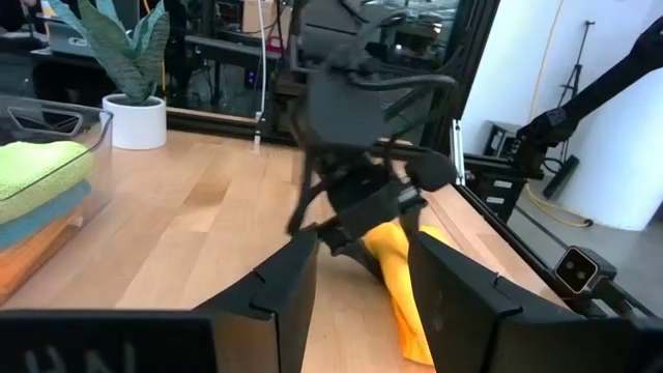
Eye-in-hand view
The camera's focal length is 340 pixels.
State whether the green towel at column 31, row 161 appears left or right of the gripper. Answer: left
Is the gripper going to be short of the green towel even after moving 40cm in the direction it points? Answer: No
